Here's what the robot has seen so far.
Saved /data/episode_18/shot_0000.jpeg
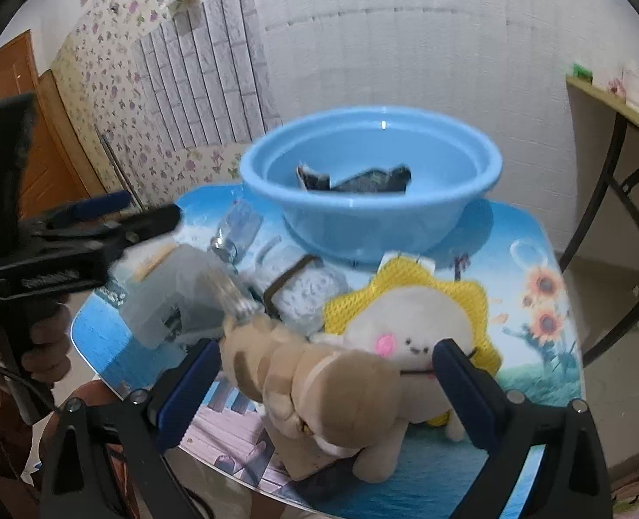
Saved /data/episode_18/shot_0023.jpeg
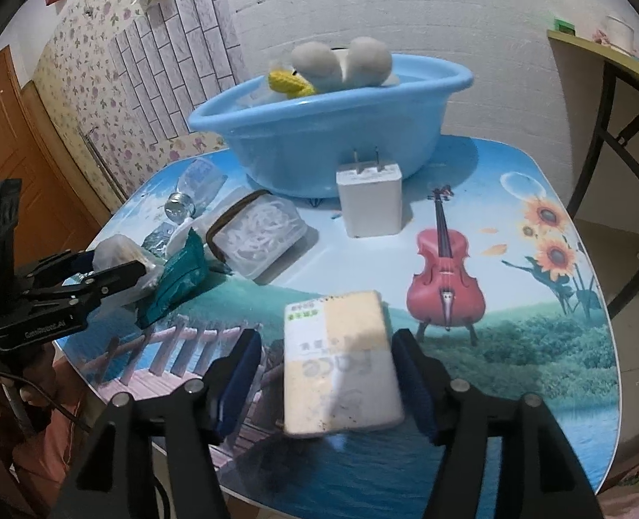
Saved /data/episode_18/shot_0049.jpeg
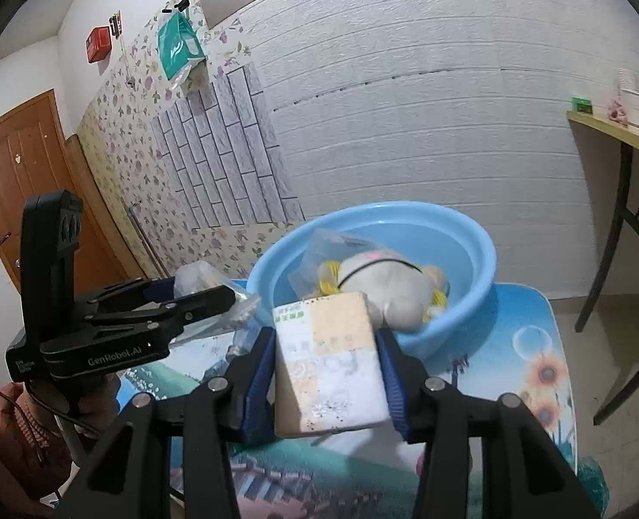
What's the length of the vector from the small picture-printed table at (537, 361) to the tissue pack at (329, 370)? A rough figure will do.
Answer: 23 centimetres.
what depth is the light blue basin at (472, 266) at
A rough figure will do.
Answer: 23 centimetres.
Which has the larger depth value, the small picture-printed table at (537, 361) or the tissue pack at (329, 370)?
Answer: The small picture-printed table.
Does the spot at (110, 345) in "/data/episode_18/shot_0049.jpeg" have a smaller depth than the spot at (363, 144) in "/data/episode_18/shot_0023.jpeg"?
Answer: Yes.
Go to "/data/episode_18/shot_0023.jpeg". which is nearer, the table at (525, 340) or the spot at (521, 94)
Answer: The table at (525, 340).
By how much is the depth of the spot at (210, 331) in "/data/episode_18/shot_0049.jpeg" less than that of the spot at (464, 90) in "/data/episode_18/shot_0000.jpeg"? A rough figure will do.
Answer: 35 centimetres.
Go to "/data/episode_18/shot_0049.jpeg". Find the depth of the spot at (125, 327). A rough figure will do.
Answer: 11 centimetres.
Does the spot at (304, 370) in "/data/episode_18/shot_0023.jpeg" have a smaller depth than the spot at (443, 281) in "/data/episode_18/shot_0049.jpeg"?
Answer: Yes.
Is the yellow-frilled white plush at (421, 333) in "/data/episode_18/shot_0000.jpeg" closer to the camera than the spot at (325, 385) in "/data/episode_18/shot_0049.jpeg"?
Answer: No.
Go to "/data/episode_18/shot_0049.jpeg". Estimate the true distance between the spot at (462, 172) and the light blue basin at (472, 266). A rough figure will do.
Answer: 53 centimetres.
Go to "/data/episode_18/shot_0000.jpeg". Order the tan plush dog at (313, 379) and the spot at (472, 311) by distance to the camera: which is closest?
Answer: The tan plush dog at (313, 379).
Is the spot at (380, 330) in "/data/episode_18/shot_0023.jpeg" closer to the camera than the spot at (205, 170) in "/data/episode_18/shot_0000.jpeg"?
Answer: Yes.
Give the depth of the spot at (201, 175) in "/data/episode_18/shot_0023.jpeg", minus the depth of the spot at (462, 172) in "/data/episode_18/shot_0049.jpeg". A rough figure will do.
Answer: -38 centimetres.
